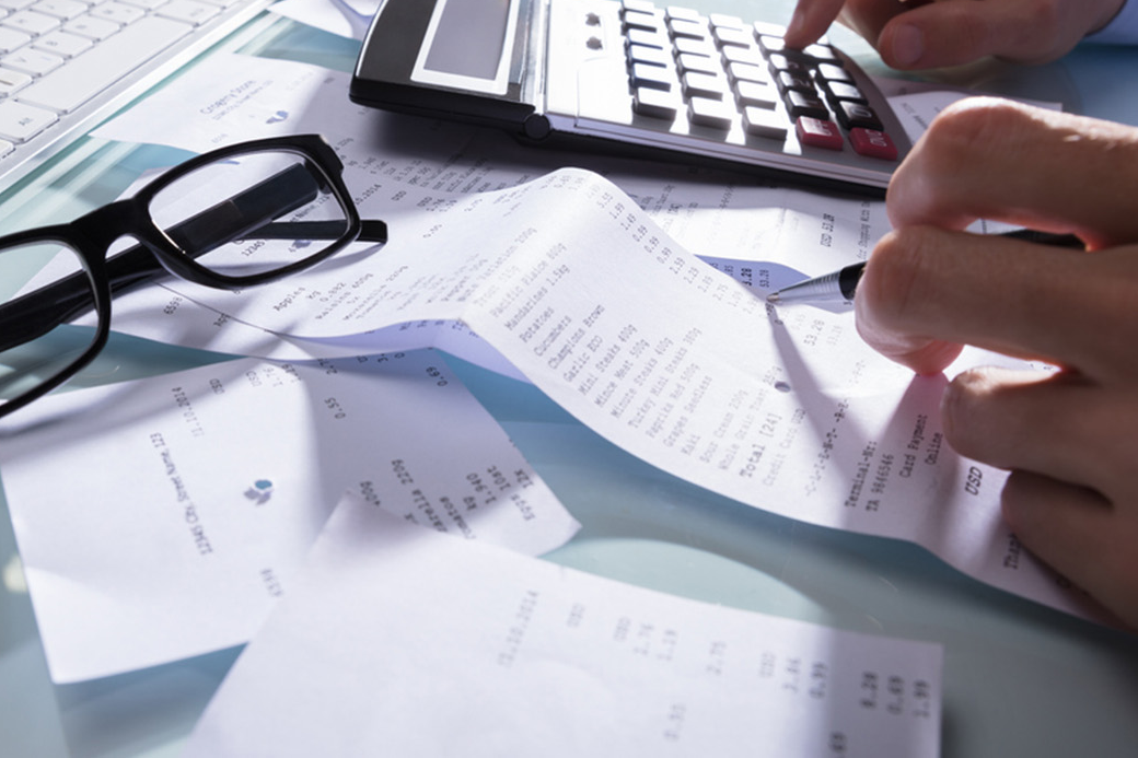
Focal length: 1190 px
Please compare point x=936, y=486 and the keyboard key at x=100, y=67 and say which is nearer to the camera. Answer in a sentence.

Point x=936, y=486 is closest.

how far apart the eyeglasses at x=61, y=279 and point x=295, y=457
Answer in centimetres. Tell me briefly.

About 7.5 cm apart.

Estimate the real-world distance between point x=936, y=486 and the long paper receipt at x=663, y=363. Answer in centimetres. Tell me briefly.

5.8 cm

